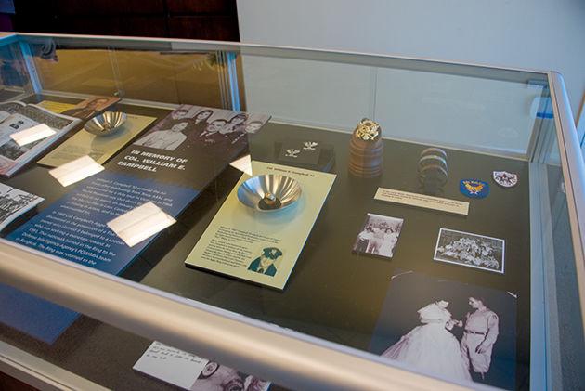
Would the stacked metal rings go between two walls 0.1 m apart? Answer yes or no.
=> yes
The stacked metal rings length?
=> It's about 0.10 m long.
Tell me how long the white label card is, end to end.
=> I'd put the white label card at 0.19 m.
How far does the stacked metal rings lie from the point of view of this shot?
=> Close to 1.49 m.
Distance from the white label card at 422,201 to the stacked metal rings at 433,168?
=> 0.10 m or so.
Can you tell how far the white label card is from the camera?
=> 1.43 m, roughly.
